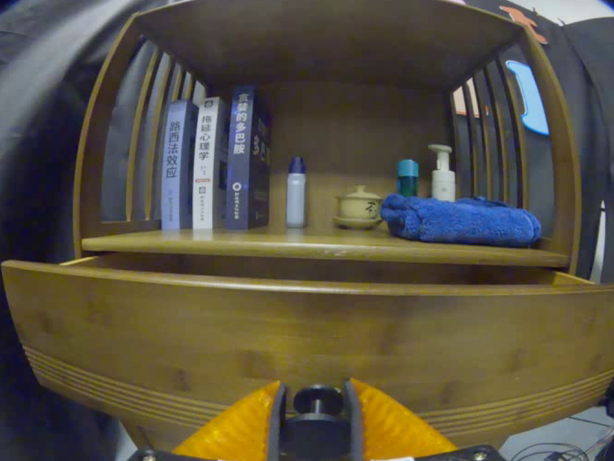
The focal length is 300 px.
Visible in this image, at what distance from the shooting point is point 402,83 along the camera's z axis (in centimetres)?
53.2

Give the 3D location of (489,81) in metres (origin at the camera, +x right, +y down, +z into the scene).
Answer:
(0.316, -0.323, 0.400)

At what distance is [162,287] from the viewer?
157mm

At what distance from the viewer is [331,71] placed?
51.2 centimetres

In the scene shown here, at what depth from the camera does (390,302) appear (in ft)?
0.476

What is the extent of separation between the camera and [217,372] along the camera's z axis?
0.154 metres

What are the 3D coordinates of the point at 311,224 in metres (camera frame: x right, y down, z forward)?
(0.009, -0.014, 0.597)

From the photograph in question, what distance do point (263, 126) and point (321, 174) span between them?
0.529ft

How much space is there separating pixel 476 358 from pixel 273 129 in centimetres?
58.9

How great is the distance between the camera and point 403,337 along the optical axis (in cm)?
14.5

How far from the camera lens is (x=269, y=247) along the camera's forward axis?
0.252 metres

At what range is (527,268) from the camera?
10.47 inches

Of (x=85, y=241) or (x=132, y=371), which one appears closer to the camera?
(x=132, y=371)

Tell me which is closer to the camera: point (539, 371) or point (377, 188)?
point (539, 371)

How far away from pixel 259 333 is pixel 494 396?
6.45 inches

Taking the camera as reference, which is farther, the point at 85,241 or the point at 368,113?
the point at 368,113

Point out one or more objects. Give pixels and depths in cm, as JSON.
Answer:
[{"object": "white bottle", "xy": [295, 191], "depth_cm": 52.8}, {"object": "wide drawer", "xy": [324, 341], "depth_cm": 14.8}, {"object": "folded blue towel", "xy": [462, 219], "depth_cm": 30.3}, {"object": "small lidded cup", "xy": [359, 206], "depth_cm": 50.3}, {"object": "teal-capped bottle", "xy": [407, 177], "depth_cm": 50.6}, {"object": "countertop", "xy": [324, 245], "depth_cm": 25.3}]

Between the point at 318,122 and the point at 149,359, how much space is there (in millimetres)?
578
